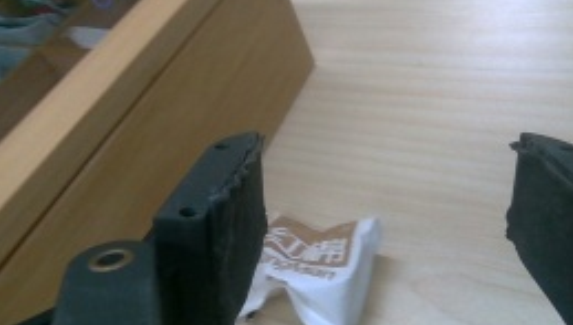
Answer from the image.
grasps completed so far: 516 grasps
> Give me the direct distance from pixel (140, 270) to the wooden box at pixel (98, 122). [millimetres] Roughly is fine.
106 millimeters.
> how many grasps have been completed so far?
516 grasps
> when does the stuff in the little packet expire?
can't tell from the photo
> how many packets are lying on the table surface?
there's one packet on the table.
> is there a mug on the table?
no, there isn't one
